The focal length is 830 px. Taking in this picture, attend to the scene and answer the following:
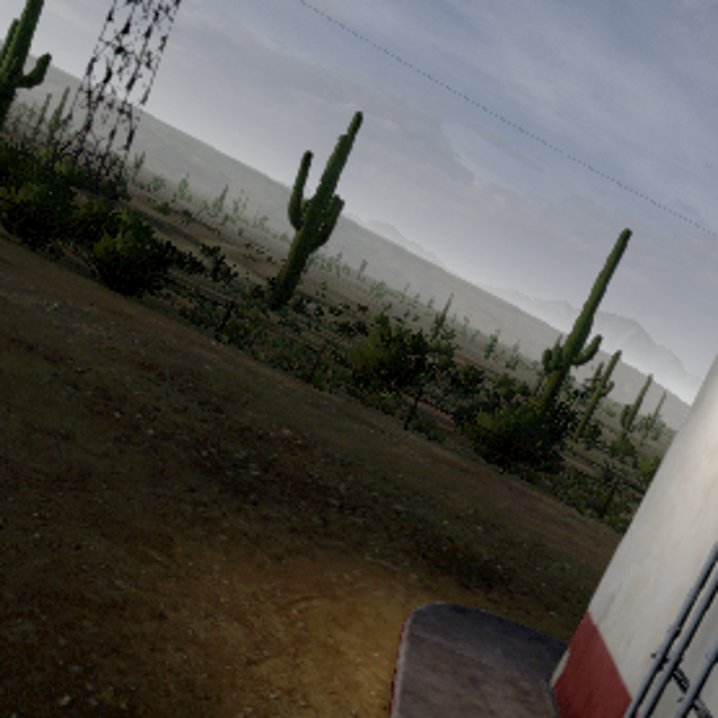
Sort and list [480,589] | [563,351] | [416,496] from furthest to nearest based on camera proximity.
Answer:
[563,351] → [416,496] → [480,589]

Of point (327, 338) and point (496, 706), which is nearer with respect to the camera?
point (496, 706)

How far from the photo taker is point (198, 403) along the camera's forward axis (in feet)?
39.1

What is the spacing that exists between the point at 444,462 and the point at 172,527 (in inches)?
411

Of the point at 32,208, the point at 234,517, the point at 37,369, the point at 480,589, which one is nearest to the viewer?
the point at 234,517

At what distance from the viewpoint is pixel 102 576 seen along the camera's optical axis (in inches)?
224

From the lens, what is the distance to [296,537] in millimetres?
8029

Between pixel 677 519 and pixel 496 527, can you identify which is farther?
pixel 496 527

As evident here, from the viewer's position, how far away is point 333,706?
5262mm

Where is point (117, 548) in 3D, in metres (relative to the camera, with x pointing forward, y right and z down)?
(6.21, -1.73, 1.42)

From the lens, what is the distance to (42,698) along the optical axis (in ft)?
13.7

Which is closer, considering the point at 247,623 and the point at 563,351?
the point at 247,623

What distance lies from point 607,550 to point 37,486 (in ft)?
35.2

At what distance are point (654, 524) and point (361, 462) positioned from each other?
21.6 feet

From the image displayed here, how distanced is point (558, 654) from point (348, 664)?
2780 mm

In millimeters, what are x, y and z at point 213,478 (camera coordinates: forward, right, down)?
(8860, -1473, 1301)

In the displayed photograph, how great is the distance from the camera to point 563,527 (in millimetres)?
15038

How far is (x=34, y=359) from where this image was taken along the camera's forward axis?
10.5 m

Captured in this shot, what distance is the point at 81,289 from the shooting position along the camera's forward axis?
19085 millimetres

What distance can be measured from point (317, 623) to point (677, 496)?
2963 millimetres

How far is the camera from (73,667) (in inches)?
178

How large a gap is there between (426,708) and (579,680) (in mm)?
1429

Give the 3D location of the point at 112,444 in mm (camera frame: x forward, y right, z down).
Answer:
(8506, -2370, 902)
